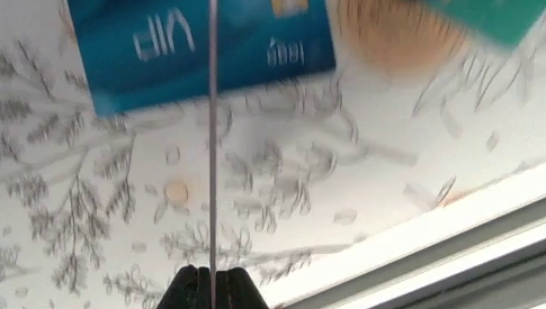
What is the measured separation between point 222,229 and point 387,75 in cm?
7.6

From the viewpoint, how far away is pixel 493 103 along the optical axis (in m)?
0.15

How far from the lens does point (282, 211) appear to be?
0.17 metres

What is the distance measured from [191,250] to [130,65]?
70 millimetres

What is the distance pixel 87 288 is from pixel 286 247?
0.08 m

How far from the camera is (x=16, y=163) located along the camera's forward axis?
0.18 metres

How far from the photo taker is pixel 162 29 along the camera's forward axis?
0.516 feet

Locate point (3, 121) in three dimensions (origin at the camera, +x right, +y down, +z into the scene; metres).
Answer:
(-0.104, -0.012, 0.175)

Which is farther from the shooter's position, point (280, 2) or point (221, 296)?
point (280, 2)

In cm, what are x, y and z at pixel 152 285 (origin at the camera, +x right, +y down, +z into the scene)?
(-4.6, 5.0, 18.5)

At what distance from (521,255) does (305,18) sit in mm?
99

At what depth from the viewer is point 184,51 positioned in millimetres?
158

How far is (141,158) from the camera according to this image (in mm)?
172

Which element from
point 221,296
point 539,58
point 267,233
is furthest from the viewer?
point 267,233

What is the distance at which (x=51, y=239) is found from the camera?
18.6cm

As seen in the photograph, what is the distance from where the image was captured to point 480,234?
163 millimetres

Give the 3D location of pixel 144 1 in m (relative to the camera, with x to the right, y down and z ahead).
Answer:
(-0.043, -0.051, 0.156)

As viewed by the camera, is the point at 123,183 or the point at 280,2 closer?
the point at 280,2

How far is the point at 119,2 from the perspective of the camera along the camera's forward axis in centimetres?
15.7

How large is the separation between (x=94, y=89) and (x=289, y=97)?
7.0cm

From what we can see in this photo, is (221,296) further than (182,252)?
No

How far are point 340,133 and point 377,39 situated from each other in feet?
0.10

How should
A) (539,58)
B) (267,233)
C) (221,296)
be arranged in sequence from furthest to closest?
1. (267,233)
2. (539,58)
3. (221,296)
